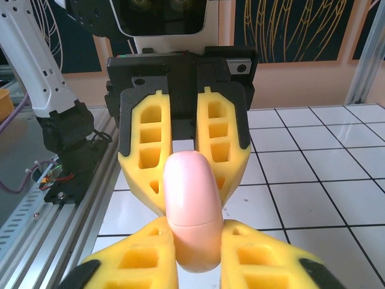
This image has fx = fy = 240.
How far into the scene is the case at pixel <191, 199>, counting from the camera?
~0.081 metres.
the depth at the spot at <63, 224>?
~0.403 metres.
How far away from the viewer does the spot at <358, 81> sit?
~0.720 metres.
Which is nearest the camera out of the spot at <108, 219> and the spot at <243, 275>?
The spot at <243, 275>.
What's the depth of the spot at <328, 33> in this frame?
~0.653 metres.
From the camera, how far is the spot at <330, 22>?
~0.639 metres.
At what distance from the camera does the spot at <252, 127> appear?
~0.625 metres.
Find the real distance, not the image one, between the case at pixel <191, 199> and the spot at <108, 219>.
~0.371 metres.
